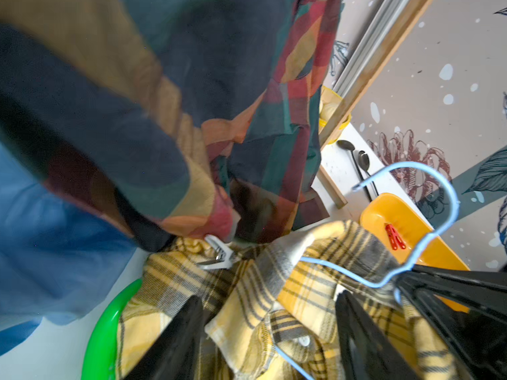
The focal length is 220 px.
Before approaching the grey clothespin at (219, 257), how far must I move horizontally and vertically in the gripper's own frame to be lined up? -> left: 49 mm, then down: 93 mm
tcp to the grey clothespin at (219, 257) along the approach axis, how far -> about 115 mm
